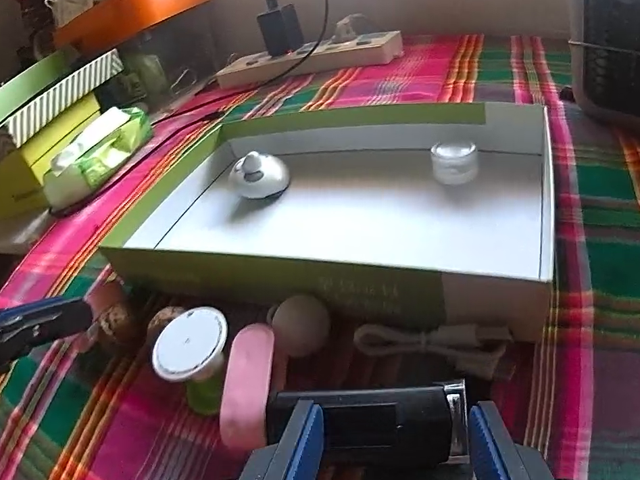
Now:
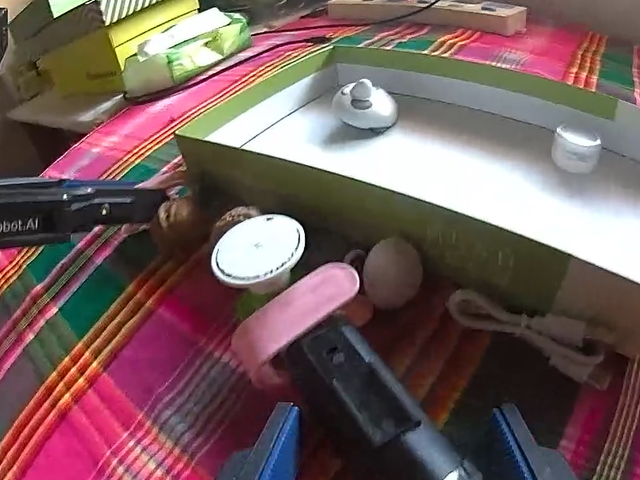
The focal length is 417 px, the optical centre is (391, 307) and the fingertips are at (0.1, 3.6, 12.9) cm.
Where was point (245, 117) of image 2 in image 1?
[155, 216]
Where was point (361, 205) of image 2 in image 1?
[265, 276]
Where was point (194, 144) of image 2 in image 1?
[115, 253]
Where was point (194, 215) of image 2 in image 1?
[130, 318]
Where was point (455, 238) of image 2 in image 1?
[343, 285]
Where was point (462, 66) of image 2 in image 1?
[339, 113]
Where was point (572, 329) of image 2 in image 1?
[466, 334]
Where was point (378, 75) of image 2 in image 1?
[266, 142]
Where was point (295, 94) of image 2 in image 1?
[196, 181]
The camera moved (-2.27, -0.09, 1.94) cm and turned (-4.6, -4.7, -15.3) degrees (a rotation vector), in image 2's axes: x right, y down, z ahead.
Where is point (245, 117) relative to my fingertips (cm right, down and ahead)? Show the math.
Match in image 1: (155, 216)
Lens distortion: too large to triangulate
Estimated depth ≈ 22.8 cm
Right of the camera ≈ -9.1 cm
Down from the camera ≈ -11.8 cm
From the fingertips = (right, down, depth) - fingertips = (-9.1, -11.8, 22.8) - (0.1, 3.6, 12.9) = (-9.2, -15.4, 9.9) cm
Between the fingers? no
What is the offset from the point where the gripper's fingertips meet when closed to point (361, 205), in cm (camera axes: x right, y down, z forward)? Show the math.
Match in image 1: (265, 276)
Lens distortion: too large to triangulate
Estimated depth ≈ 15.6 cm
Right of the camera = (x - centre x) · depth / focal length = (361 - 391) · 15.6 / 417 = -1.1 cm
Down from the camera = (y - centre y) · depth / focal length = (205 - 307) · 15.6 / 417 = -3.8 cm
From the fingertips = (right, down, depth) - fingertips = (-1.1, -3.8, 15.6) - (0.1, 3.6, 12.9) = (-1.2, -7.4, 2.7) cm
Between the fingers? no
